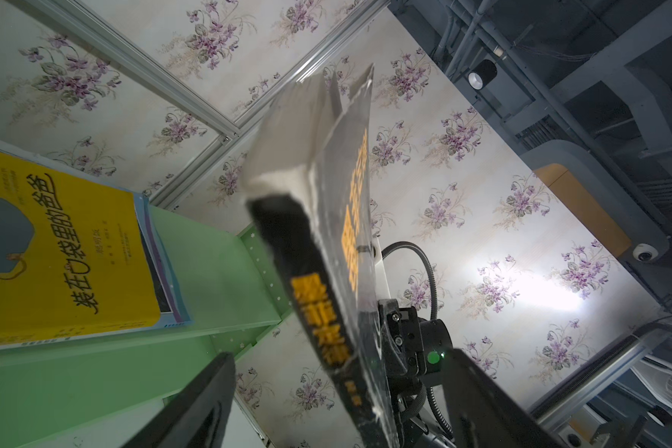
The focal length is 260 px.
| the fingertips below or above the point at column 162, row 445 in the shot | above |
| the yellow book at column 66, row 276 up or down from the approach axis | down |
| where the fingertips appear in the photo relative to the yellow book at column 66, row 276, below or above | below |
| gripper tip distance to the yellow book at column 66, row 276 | 23.3cm |
